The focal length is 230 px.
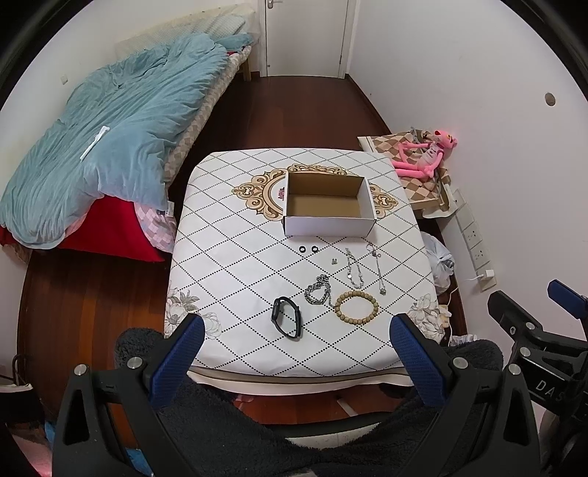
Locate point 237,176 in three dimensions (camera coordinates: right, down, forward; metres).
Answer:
(-0.151, -0.190, 0.557)

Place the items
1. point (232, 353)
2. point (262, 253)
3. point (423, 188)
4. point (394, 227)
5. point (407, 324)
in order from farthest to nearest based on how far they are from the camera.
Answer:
point (423, 188) > point (394, 227) > point (262, 253) > point (232, 353) > point (407, 324)

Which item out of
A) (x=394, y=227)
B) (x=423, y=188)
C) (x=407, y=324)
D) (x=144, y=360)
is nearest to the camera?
(x=144, y=360)

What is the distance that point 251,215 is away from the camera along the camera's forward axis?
50.0 centimetres

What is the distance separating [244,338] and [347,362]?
18.9cm

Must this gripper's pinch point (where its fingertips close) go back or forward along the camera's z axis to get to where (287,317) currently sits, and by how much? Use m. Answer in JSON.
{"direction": "forward", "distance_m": 0.268}

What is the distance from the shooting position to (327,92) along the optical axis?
5.776 ft

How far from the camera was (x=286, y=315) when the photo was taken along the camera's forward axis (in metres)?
0.399

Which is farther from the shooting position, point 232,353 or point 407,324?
point 232,353

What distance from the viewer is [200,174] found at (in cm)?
56.1

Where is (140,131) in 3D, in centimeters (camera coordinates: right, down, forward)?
(-42.1, -32.0, 44.2)

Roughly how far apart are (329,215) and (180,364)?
0.462 m

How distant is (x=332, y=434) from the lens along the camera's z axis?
0.312 meters

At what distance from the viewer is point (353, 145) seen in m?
1.361

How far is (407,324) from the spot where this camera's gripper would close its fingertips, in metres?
0.065

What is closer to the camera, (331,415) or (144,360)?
(144,360)

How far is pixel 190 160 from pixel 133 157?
0.906 m

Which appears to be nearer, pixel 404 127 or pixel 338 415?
pixel 338 415

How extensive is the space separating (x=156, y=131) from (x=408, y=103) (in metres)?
1.308

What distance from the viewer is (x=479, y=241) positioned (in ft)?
2.197

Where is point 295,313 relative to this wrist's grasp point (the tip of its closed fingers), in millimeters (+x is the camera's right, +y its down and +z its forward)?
(0, 82, 270)

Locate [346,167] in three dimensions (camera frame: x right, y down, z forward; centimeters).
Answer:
(14.1, -22.8, 58.8)

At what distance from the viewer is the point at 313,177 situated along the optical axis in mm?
482

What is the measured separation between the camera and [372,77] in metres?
1.387

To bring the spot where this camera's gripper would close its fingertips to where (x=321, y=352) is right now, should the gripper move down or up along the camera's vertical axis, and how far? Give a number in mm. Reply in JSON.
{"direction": "down", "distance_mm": 149}

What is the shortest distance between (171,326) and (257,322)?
0.173 metres

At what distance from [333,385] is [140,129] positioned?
0.770 metres
